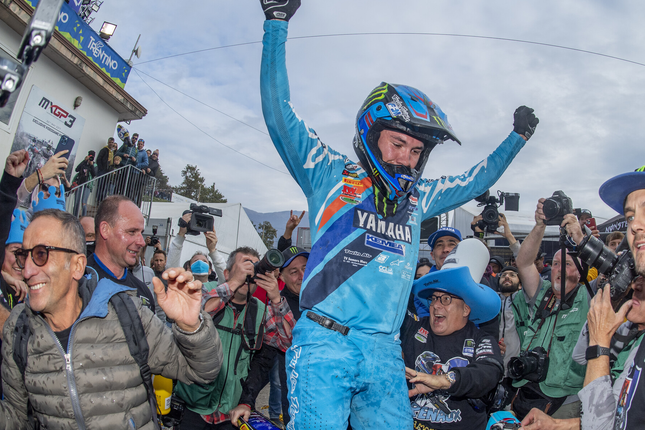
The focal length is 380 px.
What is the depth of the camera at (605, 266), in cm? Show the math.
Edge pixels: (584, 230), (629, 298)
Actual size ≈ 25.3 cm
Apparent size = √((629 − 584)² + (298 − 230)²) = 82 px
Distance from the camera = focal length × actual size ÷ apparent size = 380 × 25.3 ÷ 82 = 117.2 cm
